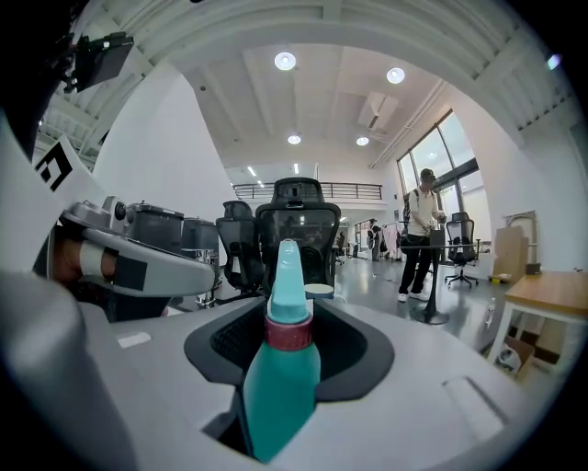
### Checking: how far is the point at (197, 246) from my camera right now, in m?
The depth is 1.635 metres.

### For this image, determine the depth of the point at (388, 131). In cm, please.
It's roughly 408.1 centimetres from the lens.

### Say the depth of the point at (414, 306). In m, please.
The point at (414, 306) sits about 1.237 metres away.

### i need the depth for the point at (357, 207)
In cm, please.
561.2 centimetres, roughly.

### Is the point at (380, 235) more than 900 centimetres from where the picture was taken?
No

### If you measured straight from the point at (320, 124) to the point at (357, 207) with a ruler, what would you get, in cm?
Just about 390.1 centimetres.

